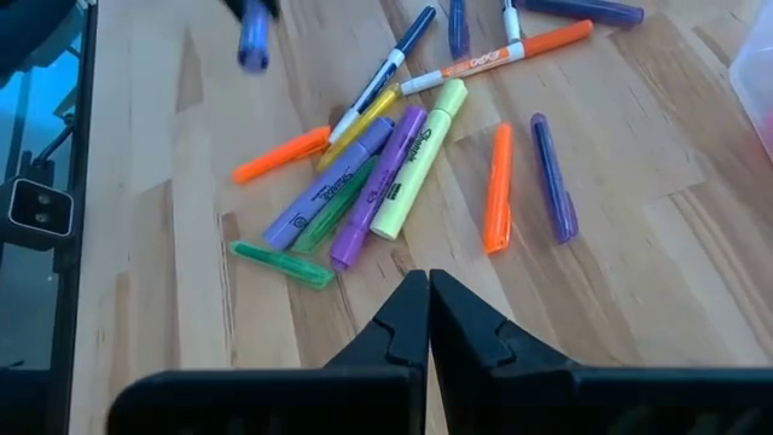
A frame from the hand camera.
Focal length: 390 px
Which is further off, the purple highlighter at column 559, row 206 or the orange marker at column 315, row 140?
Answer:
The orange marker
